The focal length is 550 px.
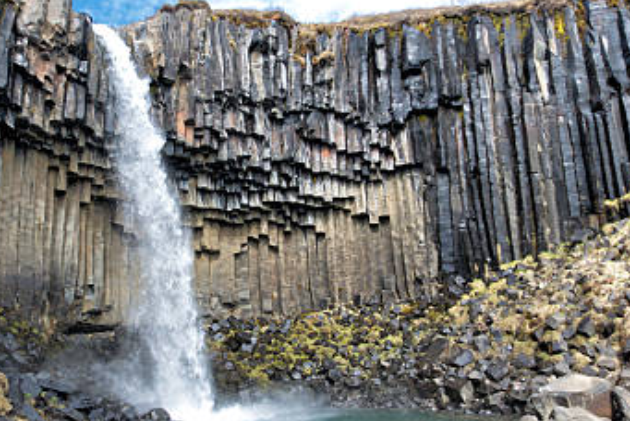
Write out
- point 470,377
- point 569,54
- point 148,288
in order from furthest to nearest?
point 569,54 → point 148,288 → point 470,377

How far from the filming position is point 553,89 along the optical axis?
25680 millimetres

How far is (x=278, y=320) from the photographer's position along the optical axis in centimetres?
2477

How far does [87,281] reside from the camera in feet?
63.2

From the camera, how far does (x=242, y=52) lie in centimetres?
2525

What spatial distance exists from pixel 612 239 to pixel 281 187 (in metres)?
13.2

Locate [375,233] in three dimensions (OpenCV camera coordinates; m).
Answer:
(2.83, 1.17, 27.26)

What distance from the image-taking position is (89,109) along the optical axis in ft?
63.3

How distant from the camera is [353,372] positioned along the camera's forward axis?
21.3 meters

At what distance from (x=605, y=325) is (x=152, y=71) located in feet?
60.5

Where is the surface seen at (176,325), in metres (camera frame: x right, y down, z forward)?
(-5.76, 4.77, 21.84)

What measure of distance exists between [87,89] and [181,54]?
5286mm

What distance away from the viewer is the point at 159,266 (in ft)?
72.7

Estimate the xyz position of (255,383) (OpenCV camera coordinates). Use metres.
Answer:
(-2.41, 6.94, 21.45)

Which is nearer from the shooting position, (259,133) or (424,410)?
(424,410)

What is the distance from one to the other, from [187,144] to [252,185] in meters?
3.77

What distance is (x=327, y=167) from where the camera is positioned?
87.3ft

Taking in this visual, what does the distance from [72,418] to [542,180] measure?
70.2 ft

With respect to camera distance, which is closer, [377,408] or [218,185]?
[377,408]

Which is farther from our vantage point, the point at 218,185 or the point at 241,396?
the point at 218,185

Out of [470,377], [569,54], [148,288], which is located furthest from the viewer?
[569,54]

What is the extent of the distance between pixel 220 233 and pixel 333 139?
6.95 meters

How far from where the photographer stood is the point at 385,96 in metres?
27.5
